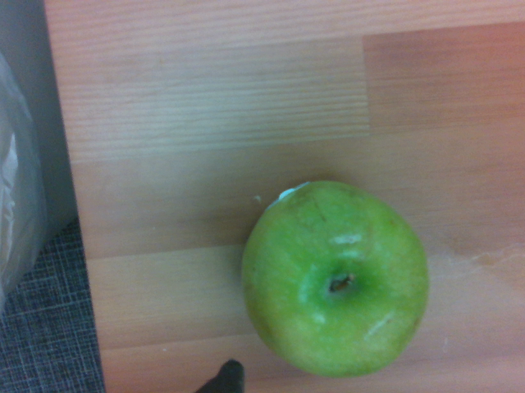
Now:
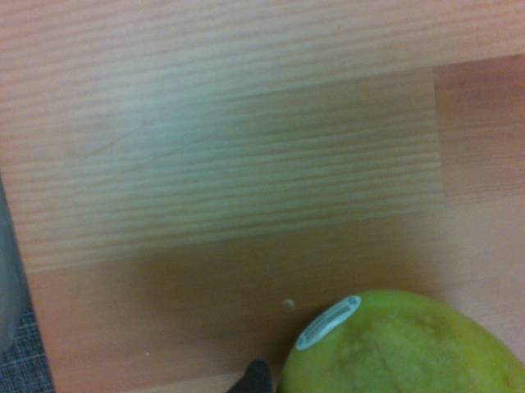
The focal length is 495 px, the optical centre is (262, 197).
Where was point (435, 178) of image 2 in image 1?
[363, 114]
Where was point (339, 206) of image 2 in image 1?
[294, 130]
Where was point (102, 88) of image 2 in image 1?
[133, 36]
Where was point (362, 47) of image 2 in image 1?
[314, 19]
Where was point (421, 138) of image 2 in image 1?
[353, 84]
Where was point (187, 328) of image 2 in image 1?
[182, 212]
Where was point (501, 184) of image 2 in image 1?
[409, 121]
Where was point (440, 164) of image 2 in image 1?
[366, 103]
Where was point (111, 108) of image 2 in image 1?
[139, 50]
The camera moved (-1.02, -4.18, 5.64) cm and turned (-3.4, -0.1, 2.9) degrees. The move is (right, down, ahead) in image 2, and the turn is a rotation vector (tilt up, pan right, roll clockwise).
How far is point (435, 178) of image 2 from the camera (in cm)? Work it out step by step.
Same point in image 1: (363, 114)
Lens distortion: small
Without the rotation = (363, 114) rotated by (3.4, 0.1, -2.9) degrees = (360, 78)
Disparity in y = 78 - 178 = -100 px
Pixels from centre = 78 - 197 = -119 px
Depth = (focal length × move down - pixels from centre × move ahead) / disparity = (495 × (-4.18) - (-119) × 5.64) / (-100) = (-2069.1 - (-671.16)) / (-100) = -1397.94 / (-100) = 14.0 cm
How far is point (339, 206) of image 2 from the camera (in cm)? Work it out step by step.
Same point in image 1: (294, 130)
Lens distortion: small
Without the rotation = (294, 130) rotated by (3.4, 0.1, -2.9) degrees = (291, 98)
Disparity in y = 98 - 206 = -108 px
Pixels from centre = 98 - 197 = -99 px
Depth = (focal length × move down - pixels from centre × move ahead) / disparity = (495 × (-4.18) - (-99) × 5.64) / (-108) = (-2069.1 - (-558.36)) / (-108) = -1510.74 / (-108) = 14.0 cm
